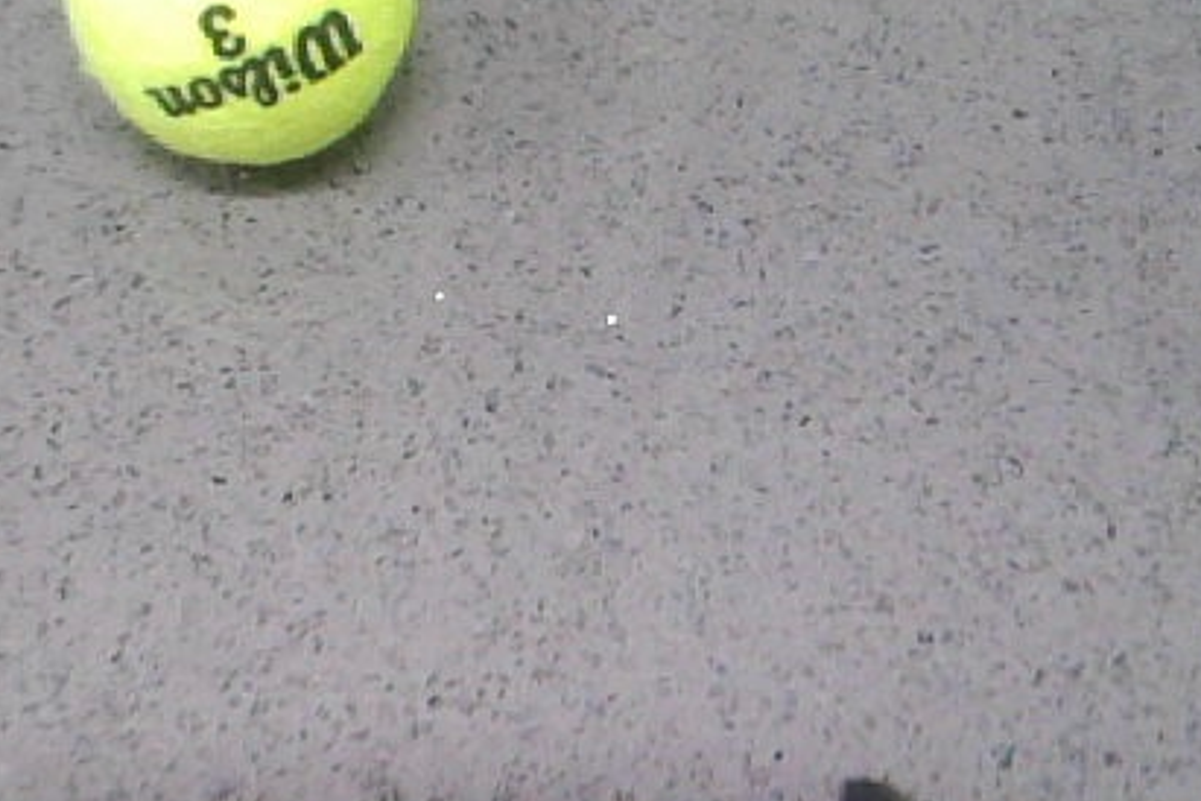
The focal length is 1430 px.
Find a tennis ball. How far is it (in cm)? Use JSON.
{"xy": [246, 54], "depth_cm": 26.4}
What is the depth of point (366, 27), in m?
0.272
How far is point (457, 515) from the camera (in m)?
0.276
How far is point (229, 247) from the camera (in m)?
0.300
